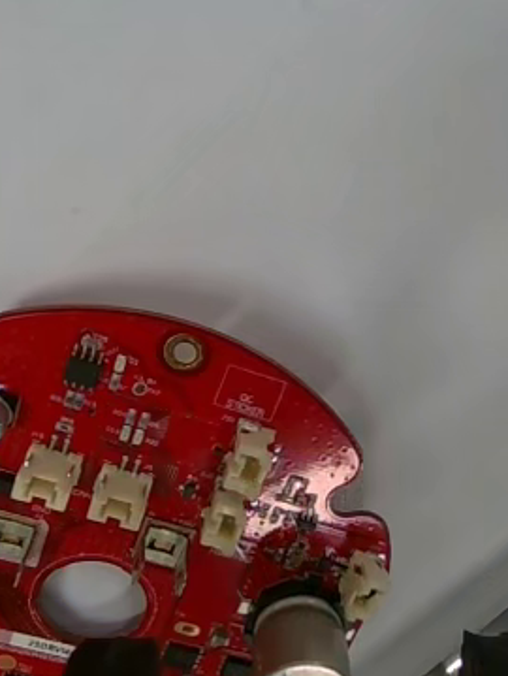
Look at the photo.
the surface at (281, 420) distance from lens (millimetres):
115
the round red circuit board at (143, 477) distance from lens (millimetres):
117
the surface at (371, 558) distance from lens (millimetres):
125
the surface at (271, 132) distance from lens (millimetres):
118
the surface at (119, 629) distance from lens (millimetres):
134
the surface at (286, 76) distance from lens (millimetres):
116
